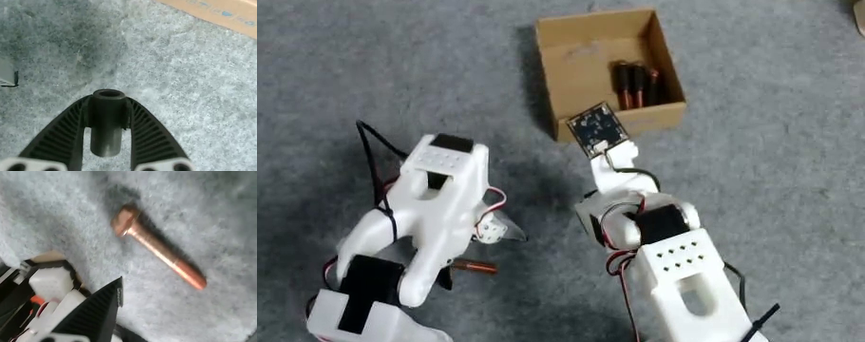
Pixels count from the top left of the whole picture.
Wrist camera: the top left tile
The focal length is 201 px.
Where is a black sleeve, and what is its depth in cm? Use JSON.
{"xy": [105, 128], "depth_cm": 11.5}
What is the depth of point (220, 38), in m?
0.20
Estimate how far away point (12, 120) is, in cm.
17.4
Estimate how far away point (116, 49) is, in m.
0.19
